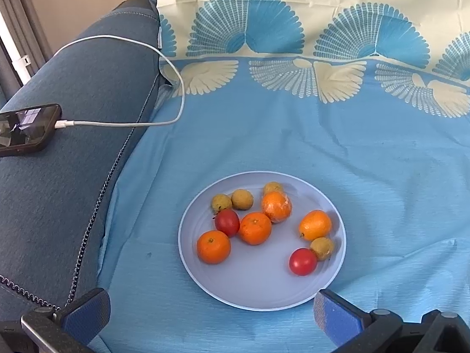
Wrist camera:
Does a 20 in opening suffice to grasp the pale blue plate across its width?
Yes.
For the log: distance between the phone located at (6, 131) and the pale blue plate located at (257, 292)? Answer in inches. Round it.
13 in.
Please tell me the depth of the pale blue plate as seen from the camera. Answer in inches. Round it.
13 in.
